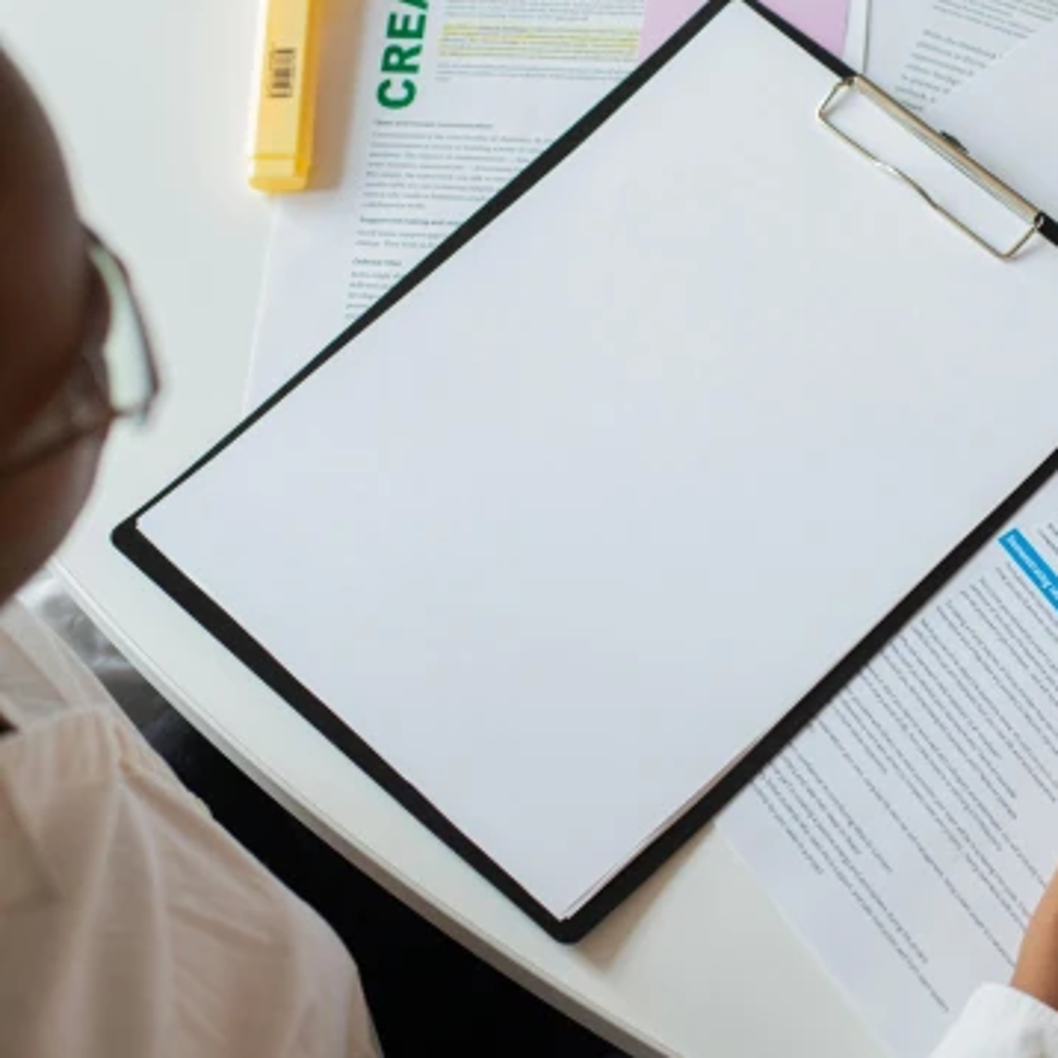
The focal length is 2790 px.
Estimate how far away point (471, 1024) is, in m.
1.064
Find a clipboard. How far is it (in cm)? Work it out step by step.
Location: (654, 453)
Edges: (308, 719), (1009, 187)
Span in the image = sqrt((1009 - 308)^2 + (719 - 187)^2) = 880 px
True span: about 30.4 cm
Depth = focal length * true span / span in the image = 2790 * 30.4 / 880 = 96.4 cm
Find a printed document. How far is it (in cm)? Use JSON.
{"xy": [503, 10], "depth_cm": 104.7}
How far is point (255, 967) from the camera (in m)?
0.890
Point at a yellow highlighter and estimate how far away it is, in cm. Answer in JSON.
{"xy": [288, 54], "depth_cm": 103.9}
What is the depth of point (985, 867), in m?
0.906
